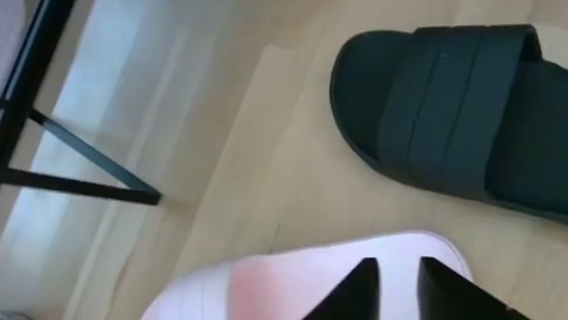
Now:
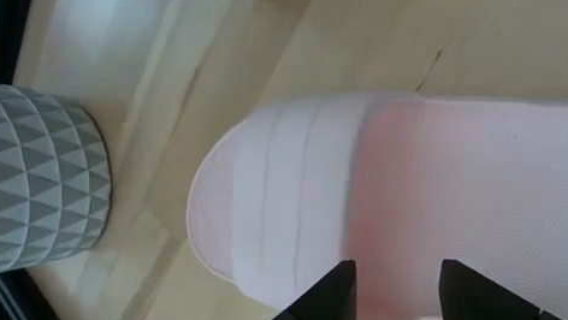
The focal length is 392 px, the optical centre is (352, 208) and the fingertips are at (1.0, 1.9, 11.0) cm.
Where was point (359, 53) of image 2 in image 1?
[233, 234]
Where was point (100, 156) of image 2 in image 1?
out of view
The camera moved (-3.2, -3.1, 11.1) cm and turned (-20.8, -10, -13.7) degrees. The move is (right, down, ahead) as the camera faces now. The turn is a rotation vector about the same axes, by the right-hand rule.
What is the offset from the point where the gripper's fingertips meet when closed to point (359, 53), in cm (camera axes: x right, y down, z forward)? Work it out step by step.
Same point in image 1: (233, 234)
Lens distortion: small
Corrected for the turn = (233, 234) rotated by (20.8, 10, 13.7) degrees = (315, 69)
Shift in x = 315 − 359 = -44 px
Pixels from centre = 315 − 352 = -37 px
Depth = (focal length × move right − pixels from centre × move ahead) / shift = (392 × (-3.2) − (-37) × 11.1) / (-44) = (-1254.4 − (-410.7)) / (-44) = -843.7 / (-44) = 19.2 cm
Right of the camera = (x − centre x) × depth / focal length = (359 − 352) × 19.2 / 392 = 0.3 cm
Down from the camera = (y − centre y) × depth / focal length = (53 − 208) × 19.2 / 392 = -7.6 cm
Offset = (right, down, depth) − fingertips = (0.3, -7.6, 19.2) − (1.0, 1.9, 11.0) = (-0.7, -9.5, 8.2) cm
Is that point where the fingertips would close? no
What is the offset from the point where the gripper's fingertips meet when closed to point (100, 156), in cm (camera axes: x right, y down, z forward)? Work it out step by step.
Same point in image 1: out of view, so can't triangulate
Depth ≈ 27.7 cm
Right of the camera ≈ -18.1 cm
Down from the camera ≈ -3.7 cm
Offset = (right, down, depth) − fingertips = (-18.1, -3.7, 27.7) − (1.0, 1.9, 11.0) = (-19.1, -5.6, 16.7) cm
Is that point where the fingertips would close? no
